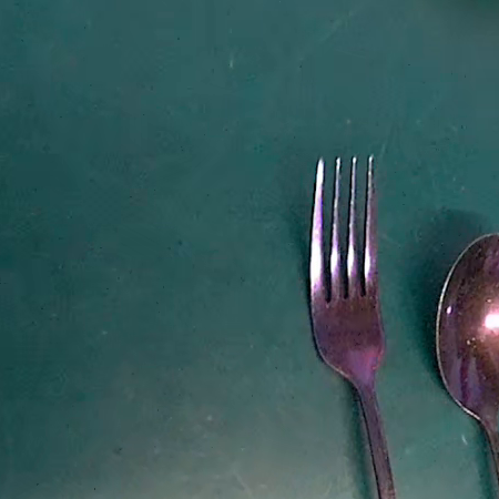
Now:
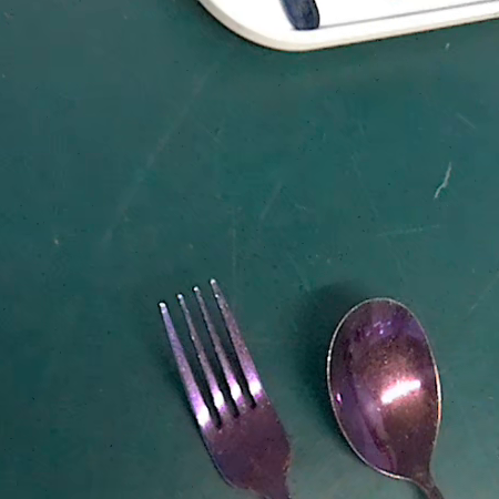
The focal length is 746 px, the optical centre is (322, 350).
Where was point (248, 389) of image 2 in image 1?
[363, 276]
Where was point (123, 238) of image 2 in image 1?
[292, 88]
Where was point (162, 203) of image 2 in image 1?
[335, 69]
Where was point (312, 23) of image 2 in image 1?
out of view
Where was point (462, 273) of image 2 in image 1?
out of view
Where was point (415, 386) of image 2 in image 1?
out of view
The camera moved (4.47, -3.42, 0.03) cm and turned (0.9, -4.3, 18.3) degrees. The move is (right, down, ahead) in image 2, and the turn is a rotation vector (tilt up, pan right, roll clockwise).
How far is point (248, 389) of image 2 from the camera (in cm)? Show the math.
In image 1: (363, 276)
Lens distortion: small
With the camera's turn undone = (363, 276) rotated by (-0.9, 4.3, -18.3) degrees = (395, 269)
Disparity in x = 395 − 248 = 147 px
Pixels from centre = 395 − 322 = 73 px
Depth = (focal length × move right − pixels from centre × move ahead) ÷ disparity = (746 × 4.47 − 73 × 0.03) ÷ 147 = (3334.62 − 2.19) ÷ 147 = 3332.43 ÷ 147 = 22.7 cm
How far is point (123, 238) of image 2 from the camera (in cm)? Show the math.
In image 1: (292, 88)
Lens distortion: small, but non-square pixels can throw off triangulation
Depth by eye ≈ 22.1 cm
